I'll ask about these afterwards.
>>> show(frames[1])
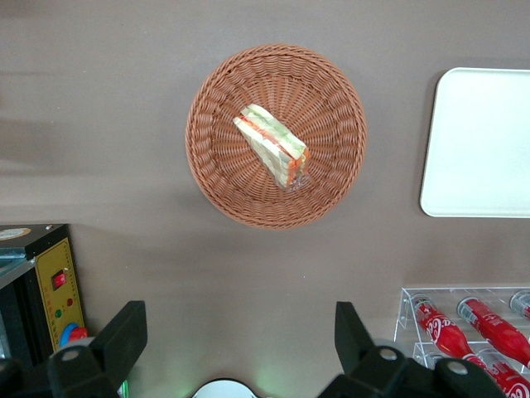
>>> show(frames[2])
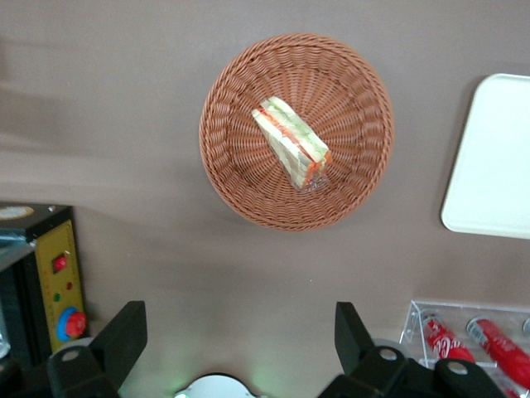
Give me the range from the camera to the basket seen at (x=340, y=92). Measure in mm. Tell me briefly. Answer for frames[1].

Approximately 516 mm.

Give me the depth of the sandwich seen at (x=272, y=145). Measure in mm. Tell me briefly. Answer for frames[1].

466 mm or so.

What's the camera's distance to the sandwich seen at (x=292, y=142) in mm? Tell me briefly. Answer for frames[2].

About 434 mm.

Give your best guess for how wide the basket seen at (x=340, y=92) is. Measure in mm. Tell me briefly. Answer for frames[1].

Just about 292 mm.

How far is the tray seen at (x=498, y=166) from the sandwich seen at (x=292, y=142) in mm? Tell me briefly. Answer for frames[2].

About 377 mm apart.

